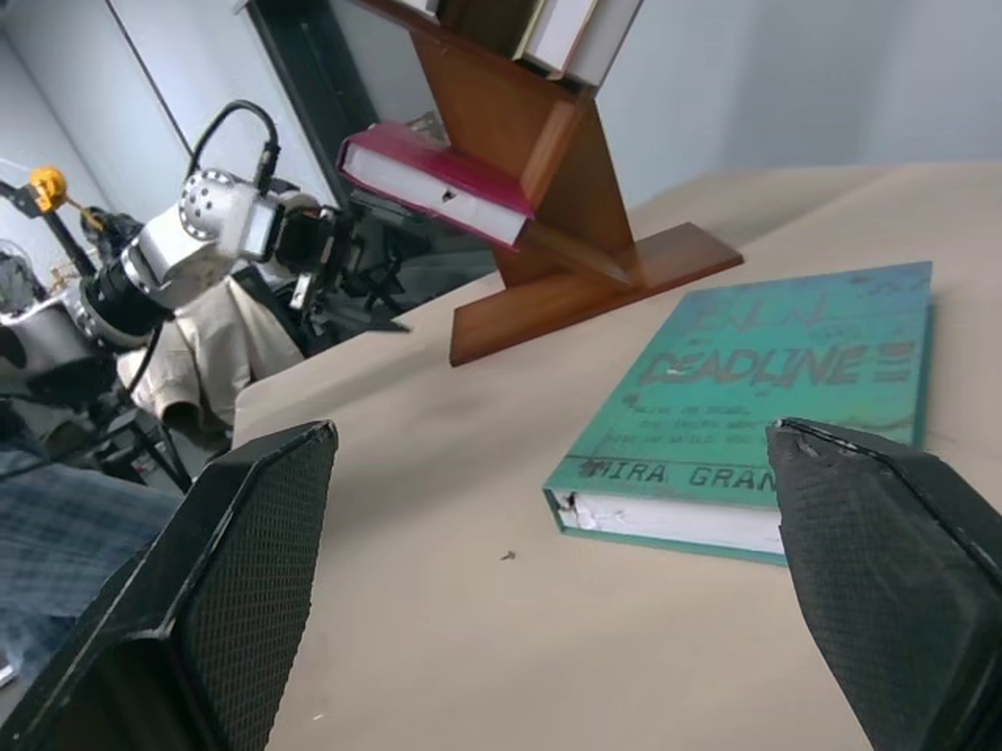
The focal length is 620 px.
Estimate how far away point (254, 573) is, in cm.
6.9
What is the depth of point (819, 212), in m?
0.61
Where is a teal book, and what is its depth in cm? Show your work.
Position in the image: (666, 470)
Endpoints: (598, 413), (922, 413)
Apparent size = 922 − 598 = 324 px
Real size ≈ 16.2 cm
Depth = focal length × real size ÷ apparent size = 620 × 16.2 ÷ 324 = 31.0 cm
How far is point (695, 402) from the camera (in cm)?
34.3
